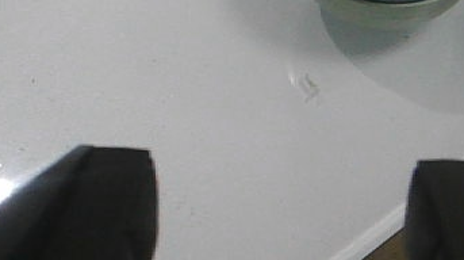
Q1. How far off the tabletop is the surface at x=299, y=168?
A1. approximately 0.0cm

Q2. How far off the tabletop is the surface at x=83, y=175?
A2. approximately 26.4cm

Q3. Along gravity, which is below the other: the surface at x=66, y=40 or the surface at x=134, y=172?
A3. the surface at x=66, y=40

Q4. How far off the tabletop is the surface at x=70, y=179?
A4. approximately 26.5cm

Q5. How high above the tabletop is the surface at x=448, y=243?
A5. approximately 27.2cm

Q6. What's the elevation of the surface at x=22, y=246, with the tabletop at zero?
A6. approximately 27.7cm

